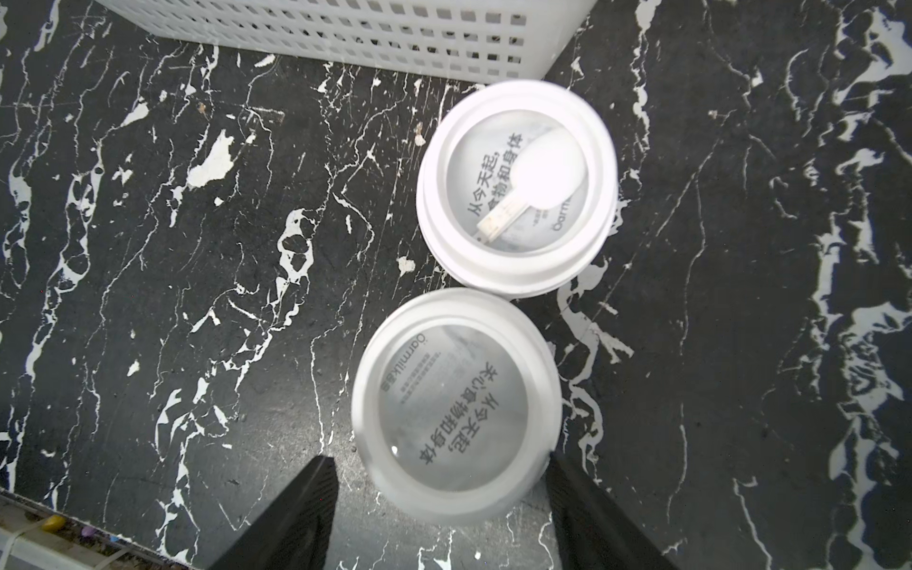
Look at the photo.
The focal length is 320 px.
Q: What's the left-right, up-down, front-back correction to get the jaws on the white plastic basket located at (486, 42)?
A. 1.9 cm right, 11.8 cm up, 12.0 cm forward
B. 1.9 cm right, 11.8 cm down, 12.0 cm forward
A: A
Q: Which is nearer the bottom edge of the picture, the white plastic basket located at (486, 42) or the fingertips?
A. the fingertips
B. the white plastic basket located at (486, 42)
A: A
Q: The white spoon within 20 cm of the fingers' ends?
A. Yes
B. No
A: A
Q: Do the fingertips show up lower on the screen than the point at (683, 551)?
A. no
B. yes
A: A
